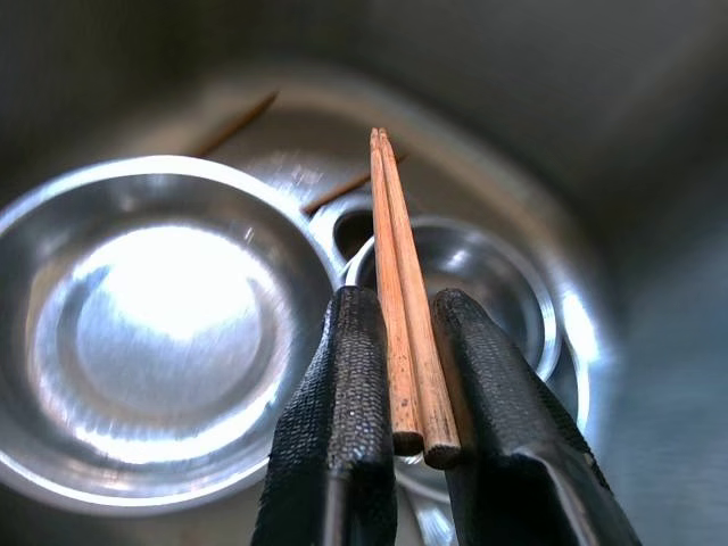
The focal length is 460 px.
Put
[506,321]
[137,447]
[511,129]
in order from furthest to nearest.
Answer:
[511,129], [506,321], [137,447]

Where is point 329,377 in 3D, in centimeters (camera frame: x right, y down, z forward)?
(-0.5, 1.6, 6.8)

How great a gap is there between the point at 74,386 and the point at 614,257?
36.6 centimetres

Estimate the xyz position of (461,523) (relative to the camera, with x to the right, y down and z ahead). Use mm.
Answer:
(14, 38, 69)

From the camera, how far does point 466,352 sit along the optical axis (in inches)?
2.98

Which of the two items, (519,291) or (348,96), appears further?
(348,96)

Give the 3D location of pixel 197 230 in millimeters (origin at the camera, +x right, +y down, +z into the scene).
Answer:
(-105, -24, 288)

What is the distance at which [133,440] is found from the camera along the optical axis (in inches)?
9.23

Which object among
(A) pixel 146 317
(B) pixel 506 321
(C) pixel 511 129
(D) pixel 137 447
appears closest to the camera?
(D) pixel 137 447

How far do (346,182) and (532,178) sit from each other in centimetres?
16.0

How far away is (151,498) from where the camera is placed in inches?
8.07

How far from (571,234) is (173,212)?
302 mm

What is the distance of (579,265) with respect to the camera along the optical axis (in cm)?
37.0

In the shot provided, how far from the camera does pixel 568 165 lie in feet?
1.214

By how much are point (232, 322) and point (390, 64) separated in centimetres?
26.0

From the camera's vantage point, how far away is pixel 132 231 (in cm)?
27.7

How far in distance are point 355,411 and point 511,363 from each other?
0.027m

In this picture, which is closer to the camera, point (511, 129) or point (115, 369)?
point (115, 369)

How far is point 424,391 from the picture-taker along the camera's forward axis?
78 mm

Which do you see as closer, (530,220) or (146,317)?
(146,317)

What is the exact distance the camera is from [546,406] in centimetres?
6.5

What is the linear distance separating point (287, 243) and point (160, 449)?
13.3cm

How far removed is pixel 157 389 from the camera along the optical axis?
252mm
